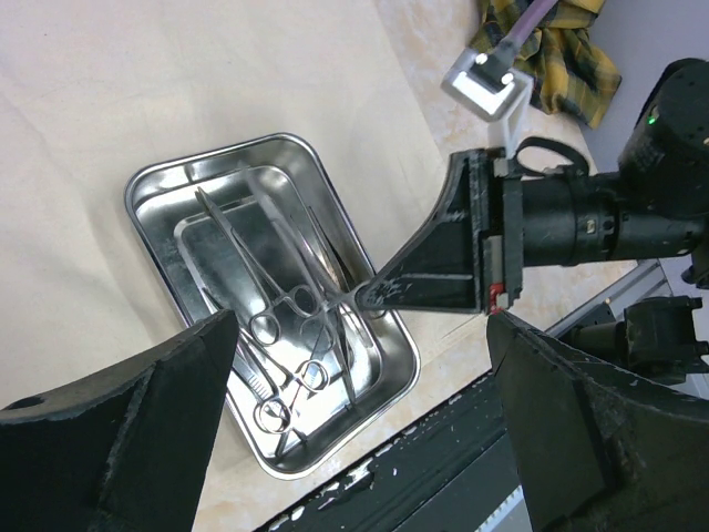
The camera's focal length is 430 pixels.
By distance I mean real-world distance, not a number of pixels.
### Distance between the spot at (307, 331) and the spot at (61, 169) please
219 mm

### Range to the tray @ (156, 204)?
333 mm

### Quick one: depth of the spot at (339, 91)?
459 mm

